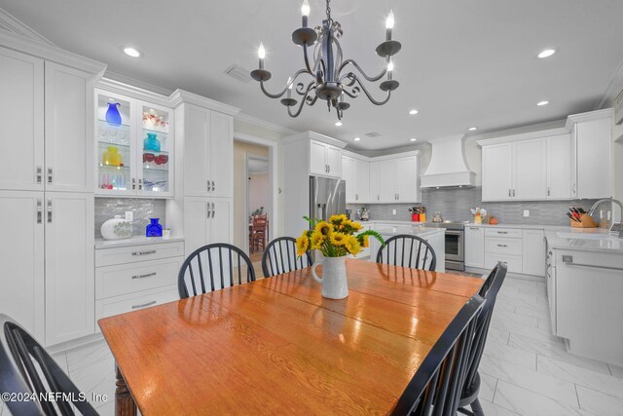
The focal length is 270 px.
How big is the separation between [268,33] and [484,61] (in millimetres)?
2030

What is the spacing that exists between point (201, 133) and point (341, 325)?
269cm

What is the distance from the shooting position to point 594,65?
259 cm

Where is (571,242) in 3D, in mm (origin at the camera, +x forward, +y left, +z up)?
(2256, -2214, -290)

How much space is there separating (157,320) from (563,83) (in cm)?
431

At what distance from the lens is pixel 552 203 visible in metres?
4.34

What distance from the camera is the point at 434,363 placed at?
554 mm

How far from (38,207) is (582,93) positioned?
221 inches

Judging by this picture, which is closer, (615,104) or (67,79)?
(67,79)

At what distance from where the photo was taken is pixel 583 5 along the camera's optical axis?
71.9 inches

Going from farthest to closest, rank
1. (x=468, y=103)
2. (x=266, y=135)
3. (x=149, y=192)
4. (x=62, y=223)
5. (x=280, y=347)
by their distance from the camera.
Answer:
(x=266, y=135), (x=468, y=103), (x=149, y=192), (x=62, y=223), (x=280, y=347)

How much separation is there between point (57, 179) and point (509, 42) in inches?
151

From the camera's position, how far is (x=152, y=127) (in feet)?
9.51

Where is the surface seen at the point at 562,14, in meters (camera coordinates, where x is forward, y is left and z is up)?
(1.90, -1.80, 1.39)

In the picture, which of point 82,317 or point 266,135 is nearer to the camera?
point 82,317

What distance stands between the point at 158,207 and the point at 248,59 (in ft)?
6.31

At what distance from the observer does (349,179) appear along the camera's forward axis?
5551 millimetres

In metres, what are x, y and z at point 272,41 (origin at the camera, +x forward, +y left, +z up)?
(2.19, 0.33, 1.37)

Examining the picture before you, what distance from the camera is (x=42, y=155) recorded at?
2.02 meters

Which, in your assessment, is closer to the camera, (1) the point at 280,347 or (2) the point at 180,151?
(1) the point at 280,347

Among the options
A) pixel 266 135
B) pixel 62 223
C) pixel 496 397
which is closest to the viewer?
pixel 496 397

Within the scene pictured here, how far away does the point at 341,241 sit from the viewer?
4.14ft

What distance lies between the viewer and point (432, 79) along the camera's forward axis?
9.35ft
